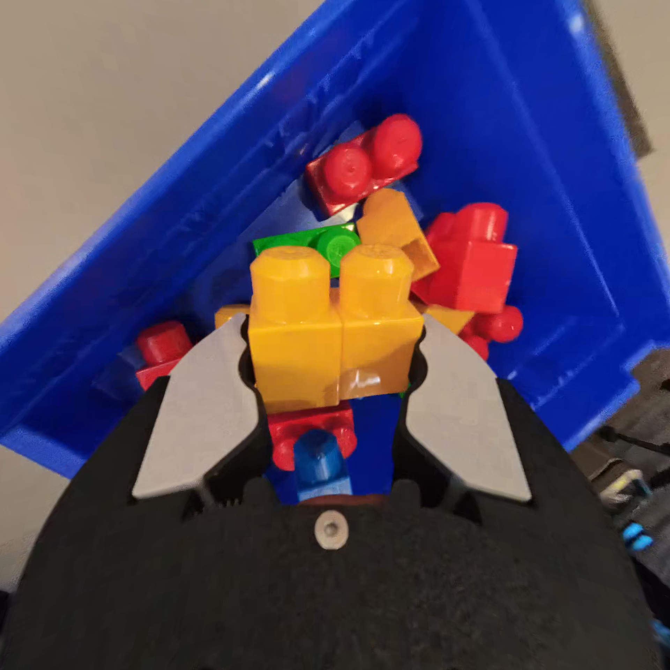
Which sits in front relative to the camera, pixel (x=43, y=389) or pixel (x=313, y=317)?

Pixel (x=313, y=317)

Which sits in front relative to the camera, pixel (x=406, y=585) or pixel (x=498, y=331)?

Pixel (x=406, y=585)

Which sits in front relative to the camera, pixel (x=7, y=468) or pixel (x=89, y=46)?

Pixel (x=89, y=46)

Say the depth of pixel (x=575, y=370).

0.171 meters

